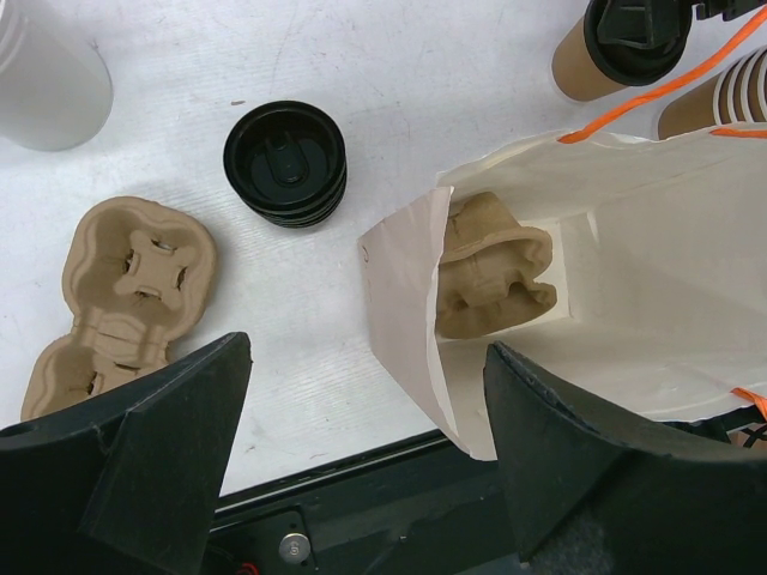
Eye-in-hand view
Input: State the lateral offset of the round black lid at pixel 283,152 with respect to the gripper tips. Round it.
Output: 7 cm to the left.
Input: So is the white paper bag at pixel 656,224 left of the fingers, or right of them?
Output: Right.
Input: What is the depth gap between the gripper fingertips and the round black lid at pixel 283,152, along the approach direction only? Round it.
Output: 23 cm.
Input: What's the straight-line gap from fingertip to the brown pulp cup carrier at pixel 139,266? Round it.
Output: 32 cm.
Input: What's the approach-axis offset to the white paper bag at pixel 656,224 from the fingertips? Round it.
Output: 18 cm.
